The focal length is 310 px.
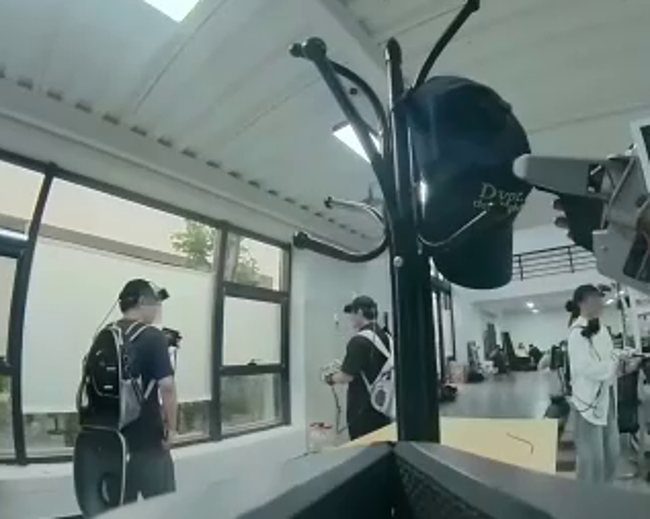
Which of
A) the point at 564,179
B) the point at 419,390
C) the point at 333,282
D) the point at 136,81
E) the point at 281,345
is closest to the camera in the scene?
the point at 564,179

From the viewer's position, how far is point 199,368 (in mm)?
2901

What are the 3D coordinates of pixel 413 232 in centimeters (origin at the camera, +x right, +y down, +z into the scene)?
(10.5, -3.4, 36.1)

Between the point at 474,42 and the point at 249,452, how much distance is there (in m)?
3.753

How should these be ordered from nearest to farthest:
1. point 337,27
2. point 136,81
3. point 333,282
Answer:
point 337,27, point 136,81, point 333,282

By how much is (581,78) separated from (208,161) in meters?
3.032

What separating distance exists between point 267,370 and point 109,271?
1.885m

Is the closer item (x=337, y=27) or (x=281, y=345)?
(x=337, y=27)

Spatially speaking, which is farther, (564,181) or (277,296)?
(277,296)

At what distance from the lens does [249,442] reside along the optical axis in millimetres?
2800

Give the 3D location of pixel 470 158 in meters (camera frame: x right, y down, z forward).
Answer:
(0.153, -0.113, 0.305)

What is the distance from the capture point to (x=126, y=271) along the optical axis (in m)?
2.624

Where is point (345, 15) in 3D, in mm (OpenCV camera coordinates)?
(53, -1244, 1390)

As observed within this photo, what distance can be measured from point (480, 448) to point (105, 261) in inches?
119.99

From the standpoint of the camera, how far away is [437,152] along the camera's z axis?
0.323 metres

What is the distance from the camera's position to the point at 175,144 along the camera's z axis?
258.1cm

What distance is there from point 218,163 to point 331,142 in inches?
42.67

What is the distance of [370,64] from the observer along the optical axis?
5.103 feet

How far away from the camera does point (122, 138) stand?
2.286 metres

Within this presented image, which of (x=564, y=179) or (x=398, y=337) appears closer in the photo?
(x=564, y=179)

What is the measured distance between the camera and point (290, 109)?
2197mm

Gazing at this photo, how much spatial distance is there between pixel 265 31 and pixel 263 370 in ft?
10.123

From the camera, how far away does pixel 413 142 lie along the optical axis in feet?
1.250
